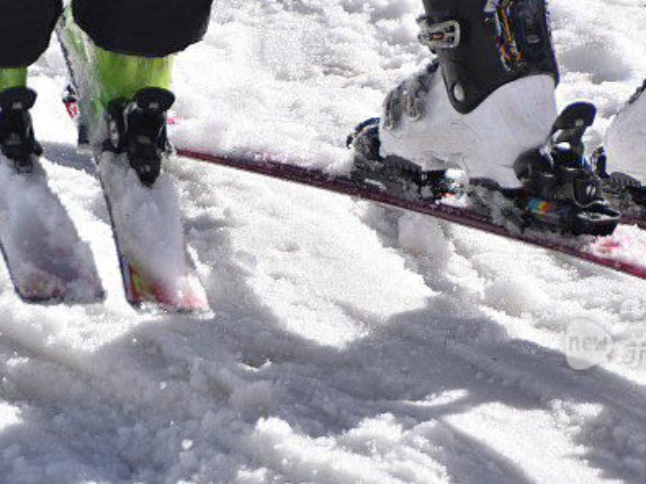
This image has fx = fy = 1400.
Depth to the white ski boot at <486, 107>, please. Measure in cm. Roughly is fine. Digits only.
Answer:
172
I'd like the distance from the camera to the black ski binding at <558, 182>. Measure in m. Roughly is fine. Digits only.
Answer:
1.72
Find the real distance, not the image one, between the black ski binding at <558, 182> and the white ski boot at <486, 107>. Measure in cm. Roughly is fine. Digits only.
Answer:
13
